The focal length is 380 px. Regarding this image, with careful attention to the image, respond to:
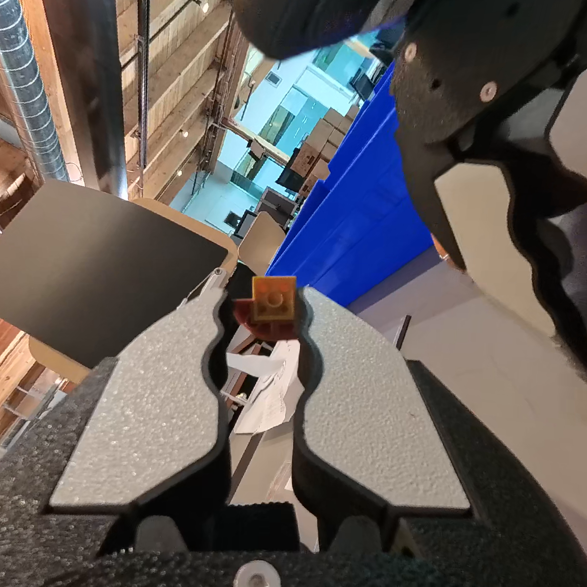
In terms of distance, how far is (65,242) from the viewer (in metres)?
0.670

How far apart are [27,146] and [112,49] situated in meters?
0.987

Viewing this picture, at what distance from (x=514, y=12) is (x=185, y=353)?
150 mm

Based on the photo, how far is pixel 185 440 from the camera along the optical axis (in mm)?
69

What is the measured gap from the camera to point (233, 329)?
1.346 m

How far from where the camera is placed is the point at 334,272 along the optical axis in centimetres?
42.0

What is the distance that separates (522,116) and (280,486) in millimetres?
303

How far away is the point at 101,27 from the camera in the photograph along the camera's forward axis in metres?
2.462

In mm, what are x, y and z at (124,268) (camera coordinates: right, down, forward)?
(-295, -39, 643)

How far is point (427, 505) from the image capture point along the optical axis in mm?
62

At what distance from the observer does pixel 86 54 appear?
2.672 metres

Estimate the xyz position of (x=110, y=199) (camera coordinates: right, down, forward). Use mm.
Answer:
(-345, -170, 701)

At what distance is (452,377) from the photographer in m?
0.223

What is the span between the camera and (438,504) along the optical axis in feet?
0.203

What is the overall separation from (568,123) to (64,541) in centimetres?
17.0

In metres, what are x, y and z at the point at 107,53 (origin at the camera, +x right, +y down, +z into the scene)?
(-1.271, -1.587, 2.622)
